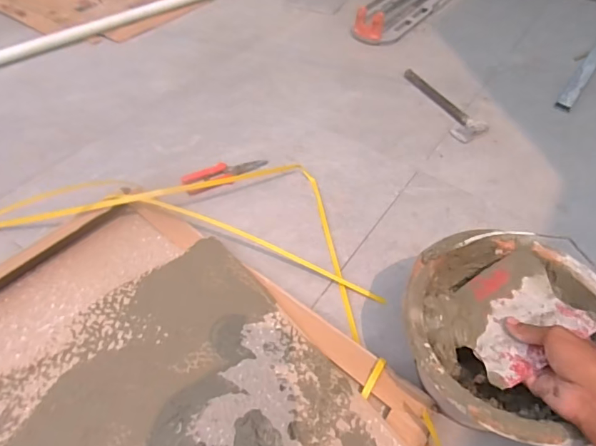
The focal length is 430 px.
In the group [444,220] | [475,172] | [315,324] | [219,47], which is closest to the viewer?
[315,324]

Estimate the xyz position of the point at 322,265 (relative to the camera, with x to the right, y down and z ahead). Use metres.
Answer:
(0.041, 0.070, 0.704)

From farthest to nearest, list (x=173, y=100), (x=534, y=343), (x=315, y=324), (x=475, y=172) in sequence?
1. (x=173, y=100)
2. (x=475, y=172)
3. (x=315, y=324)
4. (x=534, y=343)

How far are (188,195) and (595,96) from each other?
97.9cm

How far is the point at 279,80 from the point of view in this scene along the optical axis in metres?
1.086

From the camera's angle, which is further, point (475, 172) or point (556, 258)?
point (475, 172)

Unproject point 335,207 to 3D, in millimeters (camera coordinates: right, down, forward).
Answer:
(70, -28, 791)

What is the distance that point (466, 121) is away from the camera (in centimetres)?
96.2

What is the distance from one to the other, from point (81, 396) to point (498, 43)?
1.296 metres

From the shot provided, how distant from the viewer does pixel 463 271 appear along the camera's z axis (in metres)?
0.581

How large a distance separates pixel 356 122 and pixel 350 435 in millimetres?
657

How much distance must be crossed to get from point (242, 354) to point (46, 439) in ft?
0.813

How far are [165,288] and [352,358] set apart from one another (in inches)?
11.43

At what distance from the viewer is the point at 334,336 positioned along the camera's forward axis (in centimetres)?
59.7

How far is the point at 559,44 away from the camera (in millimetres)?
1207

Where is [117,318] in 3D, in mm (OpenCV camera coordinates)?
(-260, 137, 604)

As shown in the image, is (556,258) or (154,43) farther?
(154,43)

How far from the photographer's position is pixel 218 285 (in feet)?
2.128

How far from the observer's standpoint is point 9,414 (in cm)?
51.0

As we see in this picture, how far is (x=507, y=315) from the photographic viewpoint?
1.644 ft

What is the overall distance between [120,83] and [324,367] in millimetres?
816

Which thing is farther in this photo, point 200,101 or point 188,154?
point 200,101

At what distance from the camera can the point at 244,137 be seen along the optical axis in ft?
3.003
